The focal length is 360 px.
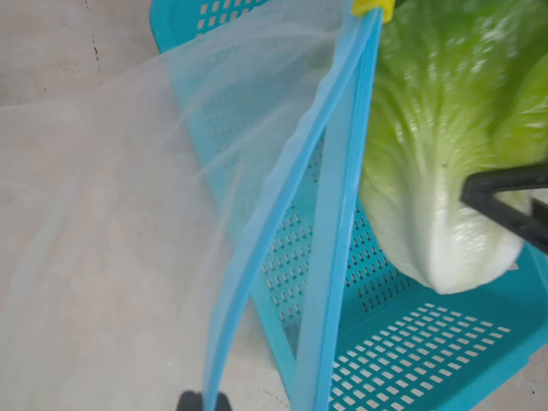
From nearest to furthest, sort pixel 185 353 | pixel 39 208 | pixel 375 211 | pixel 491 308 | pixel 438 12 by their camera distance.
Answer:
1. pixel 438 12
2. pixel 375 211
3. pixel 39 208
4. pixel 185 353
5. pixel 491 308

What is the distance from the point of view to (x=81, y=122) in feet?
0.96

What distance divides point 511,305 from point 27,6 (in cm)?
50.5

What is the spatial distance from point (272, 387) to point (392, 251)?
6.91 inches

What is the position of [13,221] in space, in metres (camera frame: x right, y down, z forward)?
(-0.213, 0.013, 0.257)

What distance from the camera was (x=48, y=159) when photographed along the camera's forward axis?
0.28 m

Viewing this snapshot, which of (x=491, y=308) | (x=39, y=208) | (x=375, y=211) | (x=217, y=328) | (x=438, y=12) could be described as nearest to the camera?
(x=217, y=328)

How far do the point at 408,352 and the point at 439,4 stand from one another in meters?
0.26

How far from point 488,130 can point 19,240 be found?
32.1 centimetres

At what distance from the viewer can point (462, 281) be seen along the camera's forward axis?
0.24 meters

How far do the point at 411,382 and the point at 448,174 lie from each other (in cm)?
17.5

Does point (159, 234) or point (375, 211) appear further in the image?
point (159, 234)

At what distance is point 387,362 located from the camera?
339 millimetres

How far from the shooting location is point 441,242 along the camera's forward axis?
0.23 metres

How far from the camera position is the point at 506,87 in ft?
0.68

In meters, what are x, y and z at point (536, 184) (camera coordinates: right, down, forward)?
(0.118, -0.010, 0.201)

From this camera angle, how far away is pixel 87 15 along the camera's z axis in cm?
31.2

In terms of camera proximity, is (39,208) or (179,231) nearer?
(39,208)

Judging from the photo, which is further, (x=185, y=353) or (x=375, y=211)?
(x=185, y=353)

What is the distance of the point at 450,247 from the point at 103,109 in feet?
0.93

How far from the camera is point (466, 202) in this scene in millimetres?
221

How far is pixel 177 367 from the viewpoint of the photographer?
0.999 feet

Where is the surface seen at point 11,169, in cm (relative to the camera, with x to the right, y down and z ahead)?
(-22.0, -2.8, 26.1)
